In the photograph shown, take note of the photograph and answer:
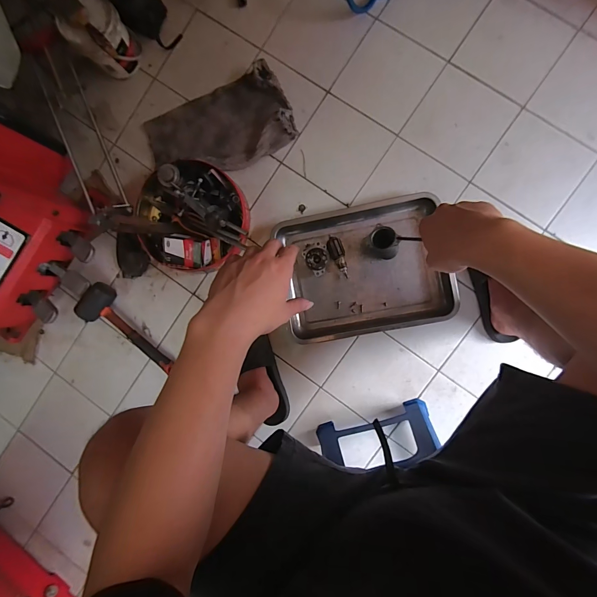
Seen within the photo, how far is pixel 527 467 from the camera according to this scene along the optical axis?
0.36m

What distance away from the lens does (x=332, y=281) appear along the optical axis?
2.541ft

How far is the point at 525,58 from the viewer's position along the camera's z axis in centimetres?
72.7

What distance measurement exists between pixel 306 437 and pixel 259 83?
84.3cm

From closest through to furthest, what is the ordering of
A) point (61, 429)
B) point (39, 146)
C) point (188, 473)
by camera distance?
point (188, 473) < point (39, 146) < point (61, 429)

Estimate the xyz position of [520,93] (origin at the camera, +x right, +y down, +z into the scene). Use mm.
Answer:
(505, -468, 741)

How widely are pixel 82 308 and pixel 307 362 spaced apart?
0.57 metres

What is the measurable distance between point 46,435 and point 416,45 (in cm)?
135.1

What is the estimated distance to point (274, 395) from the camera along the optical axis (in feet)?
2.46

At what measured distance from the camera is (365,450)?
2.539 feet

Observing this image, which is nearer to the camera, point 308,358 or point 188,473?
point 188,473

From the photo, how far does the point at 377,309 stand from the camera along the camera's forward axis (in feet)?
2.53

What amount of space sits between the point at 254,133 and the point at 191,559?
2.577 feet

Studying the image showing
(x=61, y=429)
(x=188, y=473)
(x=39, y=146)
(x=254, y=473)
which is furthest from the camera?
(x=61, y=429)

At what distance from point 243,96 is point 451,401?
0.86 m

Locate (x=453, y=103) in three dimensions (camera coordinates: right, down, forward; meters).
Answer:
(0.345, -0.432, 0.721)

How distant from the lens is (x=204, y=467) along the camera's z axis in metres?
0.29

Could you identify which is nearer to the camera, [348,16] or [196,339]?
[196,339]

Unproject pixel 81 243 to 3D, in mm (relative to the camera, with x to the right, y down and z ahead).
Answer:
(-520, -132, 781)

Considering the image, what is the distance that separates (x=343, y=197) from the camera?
0.78 m

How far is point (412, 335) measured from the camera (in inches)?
29.93

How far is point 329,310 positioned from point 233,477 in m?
0.47

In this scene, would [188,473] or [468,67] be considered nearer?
[188,473]
